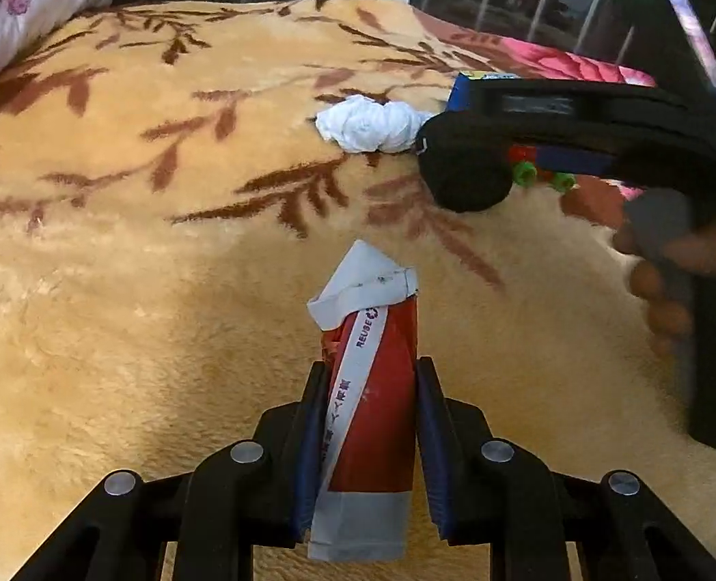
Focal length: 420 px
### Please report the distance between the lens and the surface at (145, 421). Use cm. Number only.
11.5

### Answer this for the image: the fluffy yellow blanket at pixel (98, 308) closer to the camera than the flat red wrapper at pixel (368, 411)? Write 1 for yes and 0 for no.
0

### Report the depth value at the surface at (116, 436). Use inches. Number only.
4.3

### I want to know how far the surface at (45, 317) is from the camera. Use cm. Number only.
12.8

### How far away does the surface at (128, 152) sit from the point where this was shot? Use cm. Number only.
23.5

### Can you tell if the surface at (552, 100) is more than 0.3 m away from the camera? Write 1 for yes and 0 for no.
0

